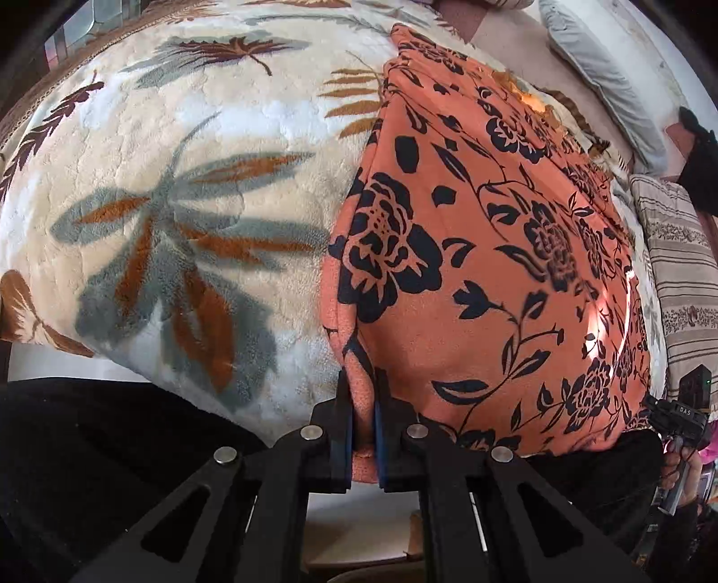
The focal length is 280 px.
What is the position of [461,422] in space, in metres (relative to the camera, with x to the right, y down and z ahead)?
(0.052, 0.057, 0.123)

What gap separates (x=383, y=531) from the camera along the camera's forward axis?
46.0 centimetres

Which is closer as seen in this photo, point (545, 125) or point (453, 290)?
point (453, 290)

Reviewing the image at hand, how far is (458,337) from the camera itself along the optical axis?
12.3 cm

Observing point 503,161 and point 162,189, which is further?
point 503,161

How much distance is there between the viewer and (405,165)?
5.09 inches

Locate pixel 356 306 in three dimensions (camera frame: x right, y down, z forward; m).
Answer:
(-0.001, -0.001, 0.105)

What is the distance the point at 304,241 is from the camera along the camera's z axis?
0.112m

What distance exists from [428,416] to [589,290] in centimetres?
19.3

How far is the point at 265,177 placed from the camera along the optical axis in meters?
0.111

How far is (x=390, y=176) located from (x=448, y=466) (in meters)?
0.122

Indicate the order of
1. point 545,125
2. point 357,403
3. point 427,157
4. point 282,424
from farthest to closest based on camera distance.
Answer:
point 545,125
point 427,157
point 282,424
point 357,403

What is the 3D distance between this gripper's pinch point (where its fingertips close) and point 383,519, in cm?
54.9

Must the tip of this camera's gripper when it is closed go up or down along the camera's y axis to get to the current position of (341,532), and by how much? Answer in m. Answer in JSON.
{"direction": "down", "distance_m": 0.437}

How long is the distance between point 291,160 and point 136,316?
0.336 feet

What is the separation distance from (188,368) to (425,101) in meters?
0.232

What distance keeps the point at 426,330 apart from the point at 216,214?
105mm

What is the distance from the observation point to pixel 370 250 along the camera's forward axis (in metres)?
0.110

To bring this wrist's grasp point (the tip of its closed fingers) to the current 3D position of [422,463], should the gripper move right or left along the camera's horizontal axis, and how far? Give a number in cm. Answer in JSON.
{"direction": "right", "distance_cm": 1.8}

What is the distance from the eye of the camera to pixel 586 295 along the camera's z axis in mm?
175

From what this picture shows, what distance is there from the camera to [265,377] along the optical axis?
0.111 metres

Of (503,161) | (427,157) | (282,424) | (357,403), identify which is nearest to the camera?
(357,403)

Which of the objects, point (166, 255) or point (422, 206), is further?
point (422, 206)

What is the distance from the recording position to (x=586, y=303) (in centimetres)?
17.1

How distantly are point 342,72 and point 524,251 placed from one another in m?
0.191

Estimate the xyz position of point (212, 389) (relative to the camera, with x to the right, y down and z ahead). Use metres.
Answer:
(-0.065, 0.037, 0.108)

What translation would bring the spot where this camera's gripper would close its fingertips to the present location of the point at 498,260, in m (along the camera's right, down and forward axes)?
(0.080, -0.062, 0.011)
